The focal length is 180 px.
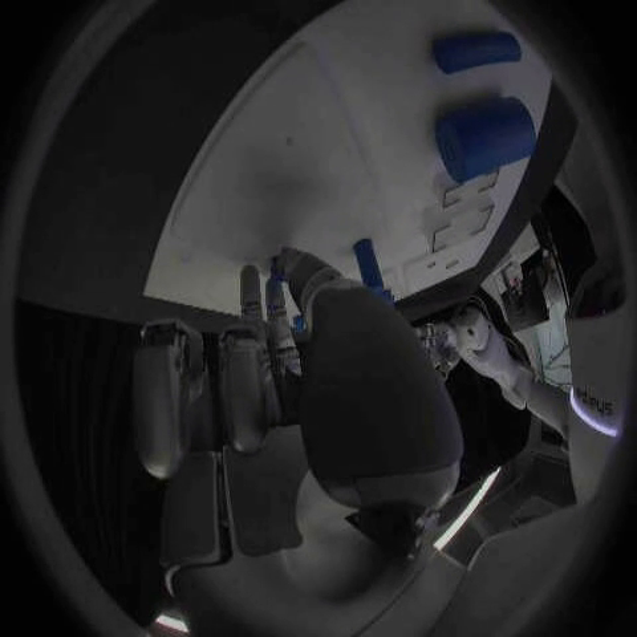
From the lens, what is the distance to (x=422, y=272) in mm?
250

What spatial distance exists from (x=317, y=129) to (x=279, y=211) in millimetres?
44

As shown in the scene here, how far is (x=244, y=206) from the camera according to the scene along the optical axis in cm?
8.5

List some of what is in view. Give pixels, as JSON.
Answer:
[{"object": "small blue peg", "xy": [275, 270]}]

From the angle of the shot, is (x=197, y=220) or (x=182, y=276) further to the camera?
(x=182, y=276)

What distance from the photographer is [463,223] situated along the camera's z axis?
0.418 ft

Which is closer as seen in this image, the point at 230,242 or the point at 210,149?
the point at 210,149

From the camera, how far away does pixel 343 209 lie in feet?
0.344

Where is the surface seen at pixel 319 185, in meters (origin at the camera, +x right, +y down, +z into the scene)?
(0.002, -0.056, 0.086)

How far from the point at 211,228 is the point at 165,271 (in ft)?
0.237

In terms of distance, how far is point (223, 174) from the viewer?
66 mm

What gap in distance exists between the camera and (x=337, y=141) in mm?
67

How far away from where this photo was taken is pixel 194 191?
66 millimetres

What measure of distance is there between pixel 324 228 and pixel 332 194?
26 mm

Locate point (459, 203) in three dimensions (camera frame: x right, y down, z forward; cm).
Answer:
(12.0, -7.5, 11.0)

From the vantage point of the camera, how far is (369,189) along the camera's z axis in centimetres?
9.5

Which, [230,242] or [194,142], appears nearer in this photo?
[194,142]

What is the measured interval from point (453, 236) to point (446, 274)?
0.174 meters
